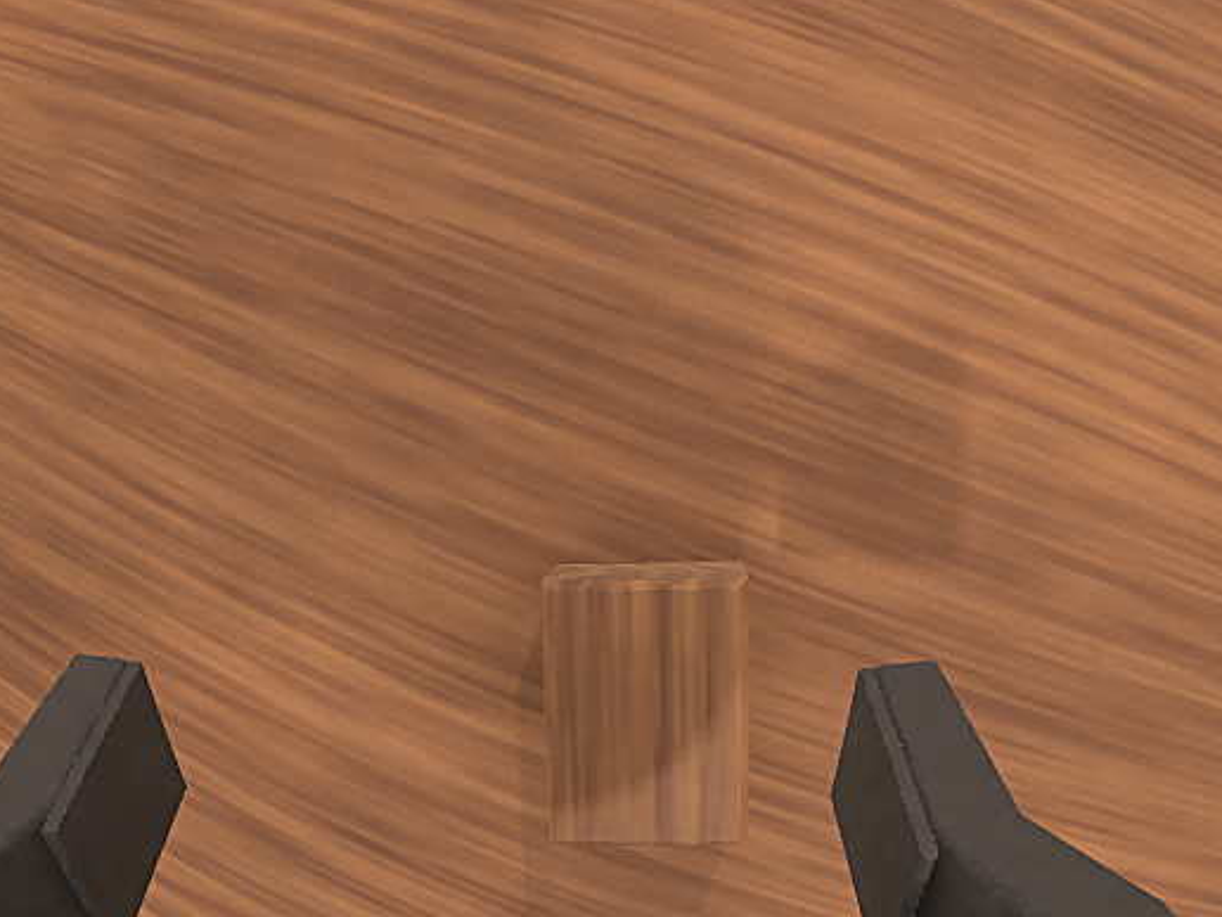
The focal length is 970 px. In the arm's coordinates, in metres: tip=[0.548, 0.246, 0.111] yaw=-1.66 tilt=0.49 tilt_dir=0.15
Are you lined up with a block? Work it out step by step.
Block: pixel (647, 702)
Going straight down, the gripper lands at: (543, 671)
Error right in the image ≈ 0.015 m
Error up in the image ≈ -0.004 m
Image right, in the arm's axes = (cos(yaw), sin(yaw)) = (cos(-1.66), sin(-1.66)) = (-0.089, -0.996)
Image up, in the arm's axes = (-sin(yaw), cos(yaw)) = (0.996, -0.089)
Move = error right × image right + error up × image up = 0.015 × (-0.089, -0.996) + (-0.004) × (0.996, -0.089) = (-0.005, -0.015) m
New position = tip + move = (0.548, 0.246) + (-0.005, -0.015) = (0.543, 0.231) m
Distance to move = √((-0.005)² + (-0.015)²) = 0.016 m
Lined up (within 0.02 m)? 0.016 < 0.02, so yes
